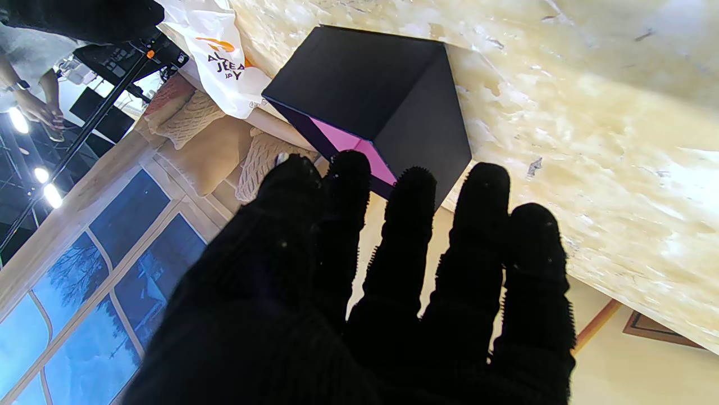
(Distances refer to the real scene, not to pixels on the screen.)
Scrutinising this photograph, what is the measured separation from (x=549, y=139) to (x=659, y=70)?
7.8cm

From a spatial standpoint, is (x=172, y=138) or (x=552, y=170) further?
(x=172, y=138)

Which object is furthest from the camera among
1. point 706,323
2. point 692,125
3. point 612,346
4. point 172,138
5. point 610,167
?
point 172,138

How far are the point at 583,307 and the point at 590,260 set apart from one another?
0.13 m

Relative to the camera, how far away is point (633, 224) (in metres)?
0.22

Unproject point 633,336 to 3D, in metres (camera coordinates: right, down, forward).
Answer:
(0.329, 0.153, 0.359)

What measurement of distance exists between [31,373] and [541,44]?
1.16m

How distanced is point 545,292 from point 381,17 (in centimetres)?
18.5

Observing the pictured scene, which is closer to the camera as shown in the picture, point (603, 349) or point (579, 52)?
point (579, 52)

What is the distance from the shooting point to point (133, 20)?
318 millimetres

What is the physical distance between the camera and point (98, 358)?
2.165 feet

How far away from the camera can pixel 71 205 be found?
97.7 cm

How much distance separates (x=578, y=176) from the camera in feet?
0.69

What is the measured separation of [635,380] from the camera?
0.34 metres

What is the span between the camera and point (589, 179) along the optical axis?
206mm

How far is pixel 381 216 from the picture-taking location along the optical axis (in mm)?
550

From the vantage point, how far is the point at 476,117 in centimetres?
22.7

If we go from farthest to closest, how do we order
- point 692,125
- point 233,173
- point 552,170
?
point 233,173
point 552,170
point 692,125

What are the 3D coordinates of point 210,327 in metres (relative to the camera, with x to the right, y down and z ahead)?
(-0.026, 0.021, 0.054)

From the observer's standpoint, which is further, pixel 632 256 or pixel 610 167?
pixel 632 256

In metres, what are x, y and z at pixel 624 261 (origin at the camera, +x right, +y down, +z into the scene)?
(0.238, 0.047, 0.269)

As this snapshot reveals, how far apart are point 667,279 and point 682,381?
165 mm

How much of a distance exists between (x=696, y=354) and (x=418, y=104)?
415 mm
